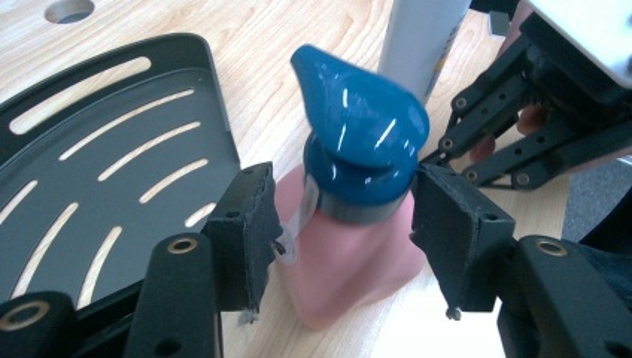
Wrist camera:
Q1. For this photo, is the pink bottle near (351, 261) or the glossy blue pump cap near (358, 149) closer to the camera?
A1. glossy blue pump cap

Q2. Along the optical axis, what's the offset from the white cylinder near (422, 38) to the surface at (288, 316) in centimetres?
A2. 3.7

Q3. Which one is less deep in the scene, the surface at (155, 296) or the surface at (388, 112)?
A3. surface at (155, 296)

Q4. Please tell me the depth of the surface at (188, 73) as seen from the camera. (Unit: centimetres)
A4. 30.0

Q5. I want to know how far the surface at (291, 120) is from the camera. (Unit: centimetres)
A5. 28.1

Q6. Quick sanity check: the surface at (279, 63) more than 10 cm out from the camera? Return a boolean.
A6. true

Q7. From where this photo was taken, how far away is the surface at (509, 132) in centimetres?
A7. 27.8

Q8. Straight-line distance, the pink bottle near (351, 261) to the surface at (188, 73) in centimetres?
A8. 24.8

